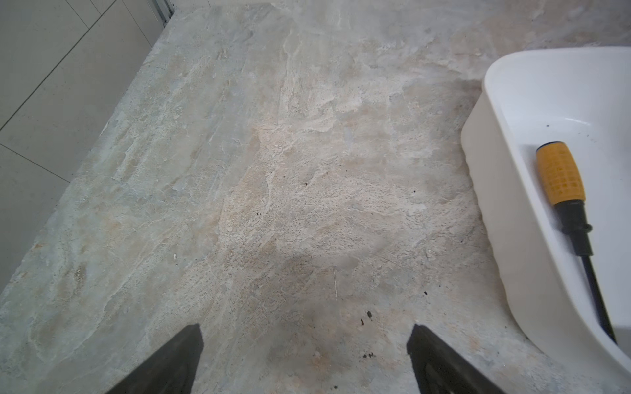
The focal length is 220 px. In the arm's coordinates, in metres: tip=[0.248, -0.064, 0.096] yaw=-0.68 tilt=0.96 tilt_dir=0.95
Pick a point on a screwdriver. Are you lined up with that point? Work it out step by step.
Screwdriver: pixel (559, 175)
Where the gripper would land if lowered straight down: (316, 331)
Gap right in the picture ≈ 0.210 m
Gap up in the picture ≈ 0.107 m
Picture right, in the arm's axes = (cos(yaw), sin(yaw)) = (cos(-0.68), sin(-0.68)) = (0.778, -0.629)
Picture up, in the arm's axes = (-sin(yaw), cos(yaw)) = (0.629, 0.778)
Move = gap right × picture right + gap up × picture up = 0.210 × (0.778, -0.629) + 0.107 × (0.629, 0.778) = (0.231, -0.049) m
Goal = tip + move = (0.248, -0.064) + (0.231, -0.049) = (0.479, -0.113) m
Distance to move = √(0.231² + (-0.049)²) = 0.236 m
Lined up (within 0.02 m)? 0.236 ≥ 0.02, so no
